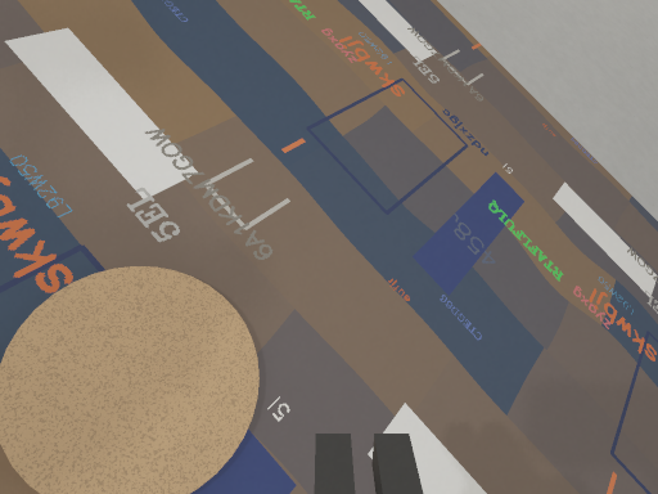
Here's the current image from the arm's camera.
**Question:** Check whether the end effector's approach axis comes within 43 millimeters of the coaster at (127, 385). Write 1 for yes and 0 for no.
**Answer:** 0

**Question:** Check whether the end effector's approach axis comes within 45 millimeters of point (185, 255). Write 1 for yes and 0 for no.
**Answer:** 0

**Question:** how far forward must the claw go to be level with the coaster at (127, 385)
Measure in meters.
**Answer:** About 0.061 meters.

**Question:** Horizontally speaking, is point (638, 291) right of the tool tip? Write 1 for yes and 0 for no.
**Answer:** 1

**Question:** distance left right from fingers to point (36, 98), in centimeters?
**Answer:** Left by 14.7 centimeters.

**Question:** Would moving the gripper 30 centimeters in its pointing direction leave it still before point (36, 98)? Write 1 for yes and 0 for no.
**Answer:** 0

